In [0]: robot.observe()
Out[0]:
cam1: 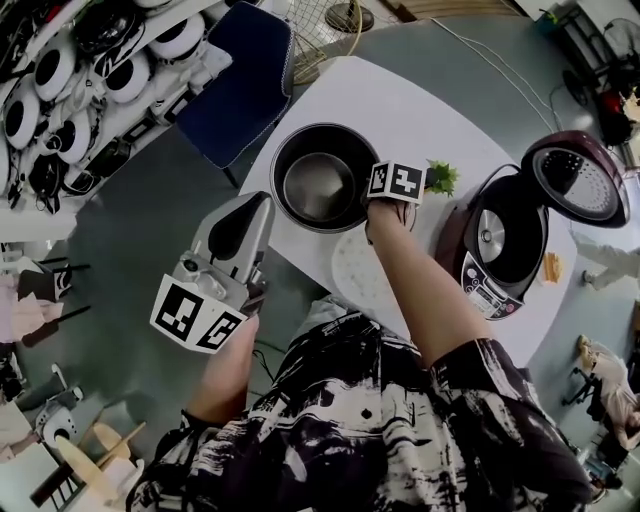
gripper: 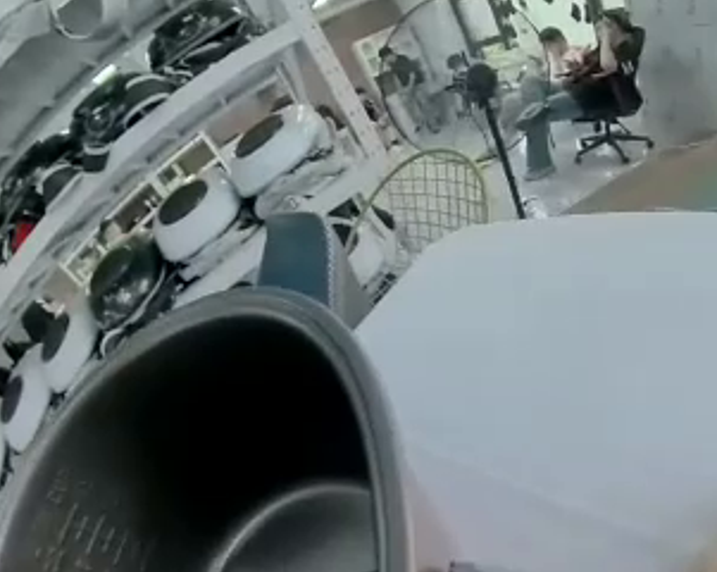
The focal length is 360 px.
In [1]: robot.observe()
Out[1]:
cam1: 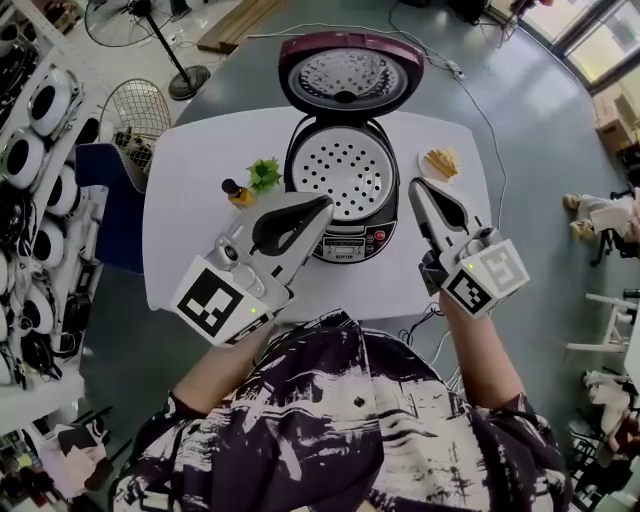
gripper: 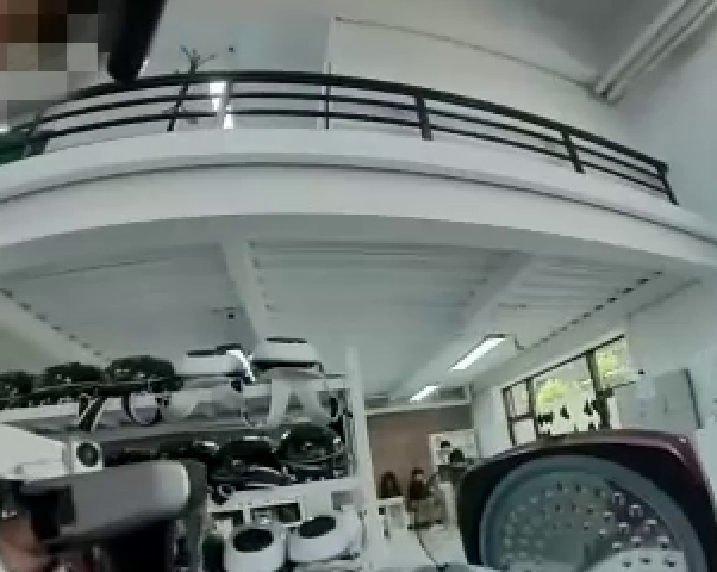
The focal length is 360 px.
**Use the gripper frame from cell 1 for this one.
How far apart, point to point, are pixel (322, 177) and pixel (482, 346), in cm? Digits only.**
266.3

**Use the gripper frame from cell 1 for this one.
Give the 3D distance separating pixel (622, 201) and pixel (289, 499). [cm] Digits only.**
274.8

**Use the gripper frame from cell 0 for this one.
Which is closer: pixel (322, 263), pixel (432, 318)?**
pixel (432, 318)

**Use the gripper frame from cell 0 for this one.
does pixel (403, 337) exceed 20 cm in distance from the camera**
yes

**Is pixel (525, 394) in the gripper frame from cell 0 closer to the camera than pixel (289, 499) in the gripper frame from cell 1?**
yes

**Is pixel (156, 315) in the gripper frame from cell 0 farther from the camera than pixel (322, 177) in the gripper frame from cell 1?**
no

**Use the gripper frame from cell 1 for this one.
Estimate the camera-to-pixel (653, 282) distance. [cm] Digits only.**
292.4

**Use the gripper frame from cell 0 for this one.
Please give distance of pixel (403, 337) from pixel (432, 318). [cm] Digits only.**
3.6

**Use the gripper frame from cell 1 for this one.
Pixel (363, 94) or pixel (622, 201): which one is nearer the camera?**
pixel (622, 201)

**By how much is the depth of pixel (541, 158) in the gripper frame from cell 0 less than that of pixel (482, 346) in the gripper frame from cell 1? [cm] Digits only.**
91.1

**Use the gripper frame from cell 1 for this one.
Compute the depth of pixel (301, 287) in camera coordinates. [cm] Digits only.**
293.6

